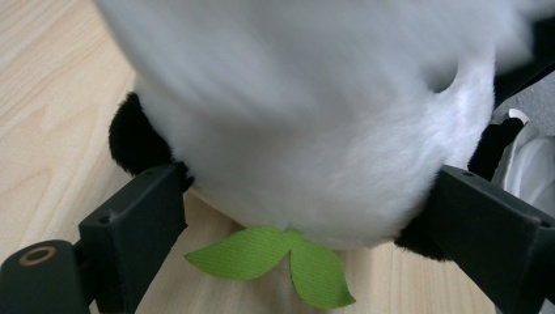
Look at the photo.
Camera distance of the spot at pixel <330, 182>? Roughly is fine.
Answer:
8 cm.
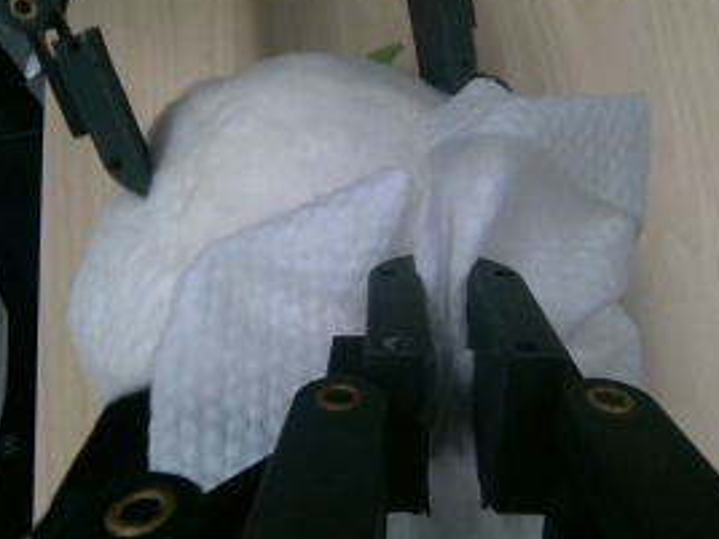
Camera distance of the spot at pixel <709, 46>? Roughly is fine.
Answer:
23 cm.
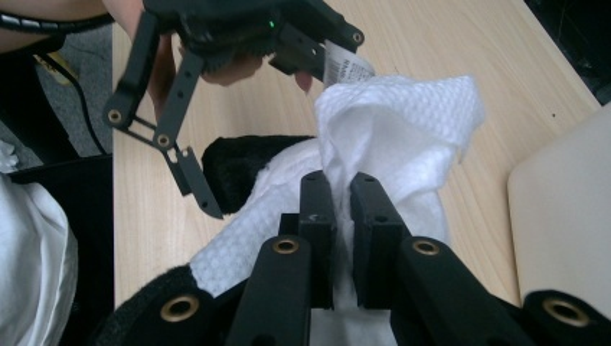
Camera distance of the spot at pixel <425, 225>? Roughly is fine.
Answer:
11 cm.
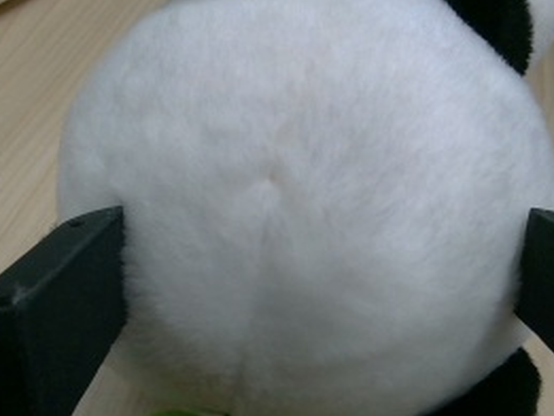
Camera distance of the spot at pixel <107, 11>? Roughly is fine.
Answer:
27 cm.
